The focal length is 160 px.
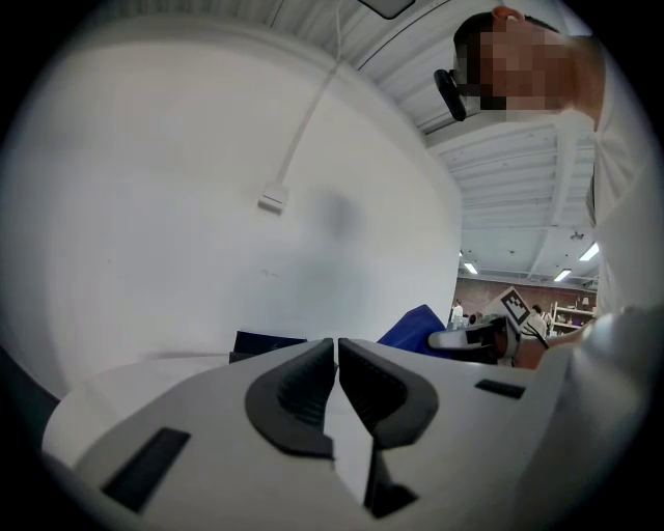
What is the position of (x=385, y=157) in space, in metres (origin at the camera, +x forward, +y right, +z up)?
(0.815, 0.323, 0.646)

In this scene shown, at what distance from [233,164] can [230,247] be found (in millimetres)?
293

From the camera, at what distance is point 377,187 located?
30.77 inches

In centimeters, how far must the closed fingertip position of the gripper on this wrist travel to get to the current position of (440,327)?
19.5

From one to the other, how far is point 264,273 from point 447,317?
187.6 cm

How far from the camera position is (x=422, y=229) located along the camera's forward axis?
1.04 meters

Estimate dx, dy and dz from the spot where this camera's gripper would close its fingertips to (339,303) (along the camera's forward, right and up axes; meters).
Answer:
(0.584, 0.028, -0.125)

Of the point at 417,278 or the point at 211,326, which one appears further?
the point at 417,278

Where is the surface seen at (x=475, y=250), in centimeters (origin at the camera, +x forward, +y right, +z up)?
(311.0, 359.1, 33.3)

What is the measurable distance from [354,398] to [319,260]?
0.56 m

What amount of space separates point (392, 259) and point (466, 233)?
3.02m

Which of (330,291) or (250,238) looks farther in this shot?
(330,291)

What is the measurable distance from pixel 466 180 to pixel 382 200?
5.552ft

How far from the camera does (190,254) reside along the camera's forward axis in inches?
15.58

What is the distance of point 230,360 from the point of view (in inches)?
12.54

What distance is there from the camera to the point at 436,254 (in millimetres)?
1175

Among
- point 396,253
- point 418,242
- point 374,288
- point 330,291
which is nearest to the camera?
point 330,291

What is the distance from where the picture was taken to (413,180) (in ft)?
3.19

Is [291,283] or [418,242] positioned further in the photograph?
[418,242]

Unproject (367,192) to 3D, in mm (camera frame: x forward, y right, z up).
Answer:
(748, 182, 364)

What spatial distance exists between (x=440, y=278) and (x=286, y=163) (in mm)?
1452

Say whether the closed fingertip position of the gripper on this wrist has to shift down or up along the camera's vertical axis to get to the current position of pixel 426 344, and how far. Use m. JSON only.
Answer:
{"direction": "down", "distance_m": 0.066}

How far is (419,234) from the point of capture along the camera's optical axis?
1.02m

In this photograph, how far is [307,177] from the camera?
582 mm

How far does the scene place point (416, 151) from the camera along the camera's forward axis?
1013mm

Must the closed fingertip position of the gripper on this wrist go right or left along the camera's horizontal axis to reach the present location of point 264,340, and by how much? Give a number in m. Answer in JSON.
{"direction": "left", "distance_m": 0.233}

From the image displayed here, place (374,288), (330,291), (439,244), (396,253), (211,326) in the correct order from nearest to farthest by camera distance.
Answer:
(211,326)
(330,291)
(374,288)
(396,253)
(439,244)
